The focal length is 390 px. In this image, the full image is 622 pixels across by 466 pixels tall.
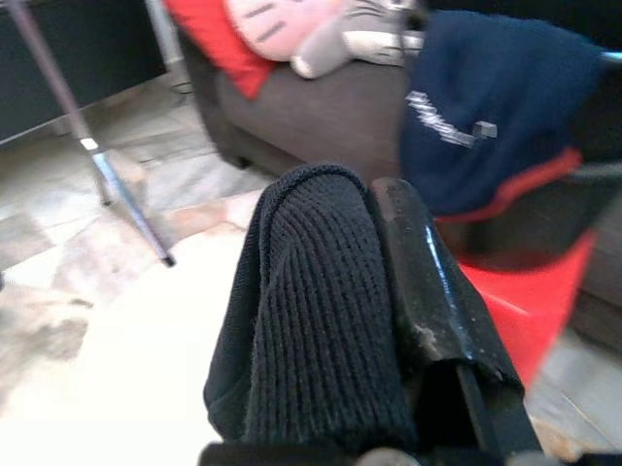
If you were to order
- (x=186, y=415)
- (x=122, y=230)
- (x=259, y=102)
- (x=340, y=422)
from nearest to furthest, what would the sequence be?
(x=340, y=422)
(x=186, y=415)
(x=259, y=102)
(x=122, y=230)

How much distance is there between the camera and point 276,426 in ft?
0.21

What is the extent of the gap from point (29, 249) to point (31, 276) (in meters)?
0.12

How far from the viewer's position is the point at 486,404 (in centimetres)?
7.2

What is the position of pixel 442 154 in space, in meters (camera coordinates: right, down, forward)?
(0.111, -0.064, 0.342)

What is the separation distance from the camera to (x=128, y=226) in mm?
1226

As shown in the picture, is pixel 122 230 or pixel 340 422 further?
pixel 122 230

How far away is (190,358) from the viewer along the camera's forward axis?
89.7 centimetres

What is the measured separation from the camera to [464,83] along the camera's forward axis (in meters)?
0.32

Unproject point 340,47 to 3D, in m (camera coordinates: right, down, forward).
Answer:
(0.061, -0.410, 0.889)

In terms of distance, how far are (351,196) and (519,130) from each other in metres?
0.28

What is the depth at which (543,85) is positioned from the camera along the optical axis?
0.931 feet

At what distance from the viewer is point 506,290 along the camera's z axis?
1.576ft

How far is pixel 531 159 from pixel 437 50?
0.12 metres

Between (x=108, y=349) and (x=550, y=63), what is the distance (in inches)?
39.16

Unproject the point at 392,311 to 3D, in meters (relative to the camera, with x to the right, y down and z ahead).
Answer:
(0.012, 0.012, 0.060)

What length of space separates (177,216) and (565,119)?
1131 mm

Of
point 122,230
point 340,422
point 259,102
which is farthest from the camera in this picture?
point 122,230

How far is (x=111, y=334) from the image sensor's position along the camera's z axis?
3.124ft

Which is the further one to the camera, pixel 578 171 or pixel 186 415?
pixel 186 415

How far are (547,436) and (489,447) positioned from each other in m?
0.87

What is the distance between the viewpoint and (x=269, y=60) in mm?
959

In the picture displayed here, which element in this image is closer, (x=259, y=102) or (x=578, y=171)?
(x=578, y=171)
